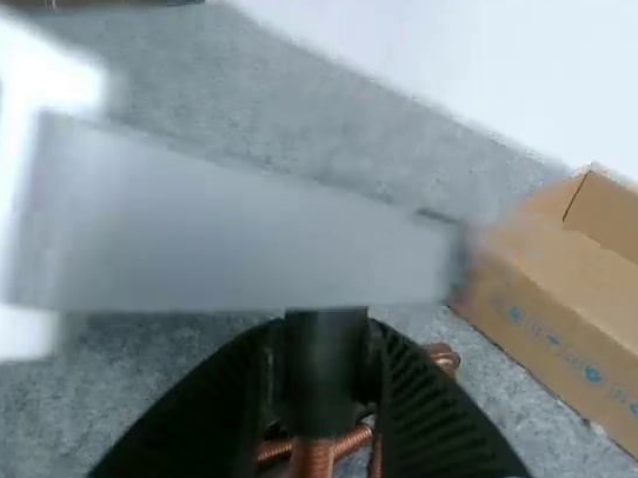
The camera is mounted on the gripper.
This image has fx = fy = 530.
Checking: how far is the black sleeve at pixel [319, 373] from the surface at [511, 312]? Measure in millimeters. Number only.

174

Which lies at a shorter distance from the camera: the surface at [18, 391] or the surface at [272, 399]?

surface at [272, 399]

depth from camera for the black sleeve at pixel [319, 373]
Measure in millimeters. Number only.

115

Please compare the surface at [491, 157] and the surface at [307, 64] and say which is nearer to the camera.

surface at [491, 157]

